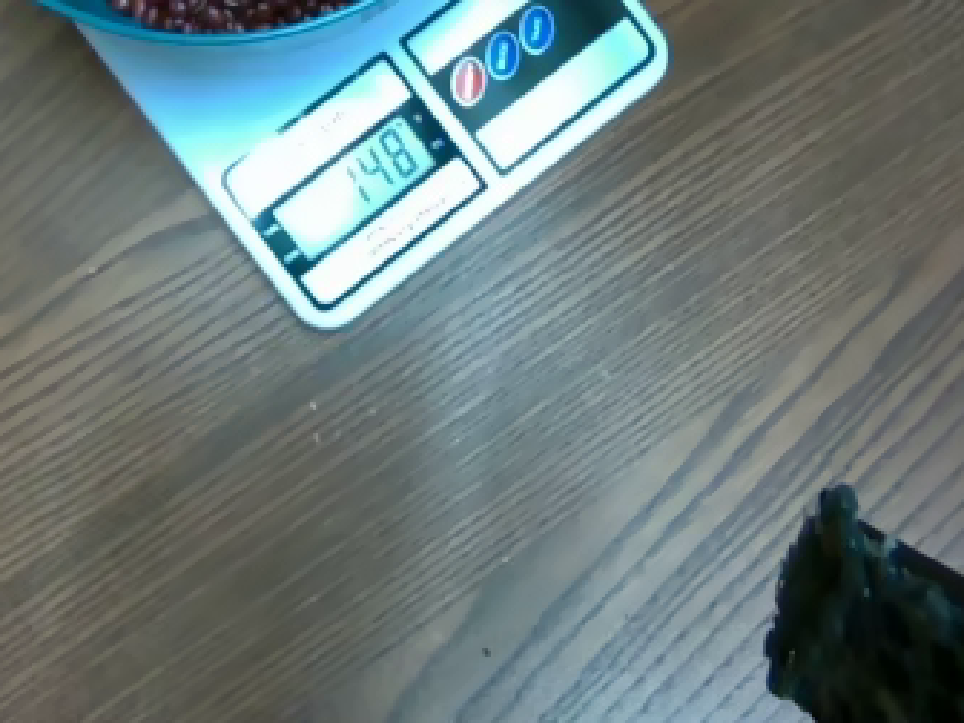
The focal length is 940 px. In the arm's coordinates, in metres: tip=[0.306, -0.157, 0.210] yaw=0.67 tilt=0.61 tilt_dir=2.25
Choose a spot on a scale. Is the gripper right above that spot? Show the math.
Scale: pixel (572, 70)
Going straight down, the gripper lands at: (356, 426)
Gap right in the picture ≈ 0.070 m
Gap up in the picture ≈ 0.117 m
Picture right, in the arm's axes = (cos(yaw), sin(yaw)) = (cos(0.67), sin(0.67)) = (0.784, 0.621)
Picture up, in the arm's axes = (-sin(yaw), cos(yaw)) = (-0.621, 0.784)
Move = gap right * picture right + gap up * picture up = 0.070 * (0.784, 0.621) + 0.117 * (-0.621, 0.784) = (-0.018, 0.135) m
New position = tip + move = (0.306, -0.157) + (-0.018, 0.135) = (0.288, -0.022) m
Length of the move = sqrt((-0.018)^2 + 0.135^2) = 0.136 m
Lined up (within 0.02 m)? 0.136 >= 0.02, so no
